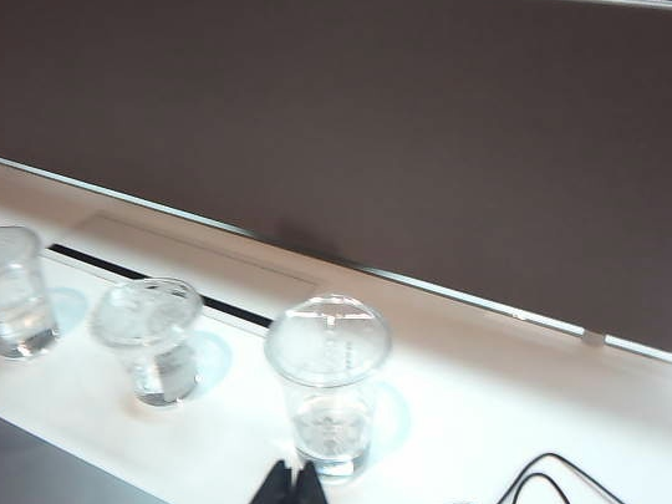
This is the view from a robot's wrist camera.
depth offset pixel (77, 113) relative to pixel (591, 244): 0.26 meters.
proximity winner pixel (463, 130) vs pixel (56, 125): Pixel (463, 130).
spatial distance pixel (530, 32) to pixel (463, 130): 0.10 meters.
